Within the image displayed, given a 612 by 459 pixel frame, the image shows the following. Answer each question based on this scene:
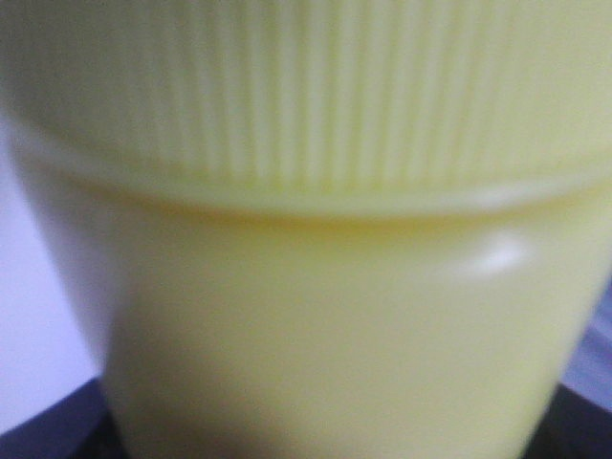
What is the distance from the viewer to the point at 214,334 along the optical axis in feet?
0.219

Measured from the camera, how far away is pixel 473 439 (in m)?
0.062

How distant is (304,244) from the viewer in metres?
0.127

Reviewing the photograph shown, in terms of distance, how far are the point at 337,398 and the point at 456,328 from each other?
0.089 feet

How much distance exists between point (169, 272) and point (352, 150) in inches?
3.50

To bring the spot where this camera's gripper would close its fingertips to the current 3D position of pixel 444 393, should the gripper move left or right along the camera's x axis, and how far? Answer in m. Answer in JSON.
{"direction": "right", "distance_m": 0.019}

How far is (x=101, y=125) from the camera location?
124 millimetres

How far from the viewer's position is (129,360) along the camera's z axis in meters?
0.061

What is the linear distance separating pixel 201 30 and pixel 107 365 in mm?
89

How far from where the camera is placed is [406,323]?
7.9 cm

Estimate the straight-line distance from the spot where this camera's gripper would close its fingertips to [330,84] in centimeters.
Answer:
6.6

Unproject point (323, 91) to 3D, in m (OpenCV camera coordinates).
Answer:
(0.005, -0.031, 0.117)

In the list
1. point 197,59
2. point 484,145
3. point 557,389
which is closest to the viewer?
point 557,389

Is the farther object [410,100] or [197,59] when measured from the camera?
[410,100]

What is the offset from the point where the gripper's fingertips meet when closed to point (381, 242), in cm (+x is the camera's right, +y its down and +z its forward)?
(2.5, -2.3, 5.0)

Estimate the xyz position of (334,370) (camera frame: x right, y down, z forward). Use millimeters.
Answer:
(5, 23, 71)

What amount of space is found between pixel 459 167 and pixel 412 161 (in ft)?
0.075

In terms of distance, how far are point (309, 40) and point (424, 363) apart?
102mm

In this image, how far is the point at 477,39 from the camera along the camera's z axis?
15.1 centimetres

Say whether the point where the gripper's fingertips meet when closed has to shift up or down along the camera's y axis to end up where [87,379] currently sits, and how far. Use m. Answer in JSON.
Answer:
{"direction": "down", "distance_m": 0.033}

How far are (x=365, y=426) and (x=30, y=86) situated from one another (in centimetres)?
10.7

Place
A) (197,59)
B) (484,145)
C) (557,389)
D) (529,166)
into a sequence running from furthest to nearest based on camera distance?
(529,166) → (484,145) → (197,59) → (557,389)

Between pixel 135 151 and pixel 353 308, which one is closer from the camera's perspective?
pixel 353 308

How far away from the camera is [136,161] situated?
162mm

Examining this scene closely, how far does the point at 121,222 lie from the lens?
112mm

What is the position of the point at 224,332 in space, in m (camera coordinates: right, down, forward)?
(-0.011, 0.016, 0.067)

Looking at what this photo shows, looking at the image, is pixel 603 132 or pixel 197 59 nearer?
pixel 197 59
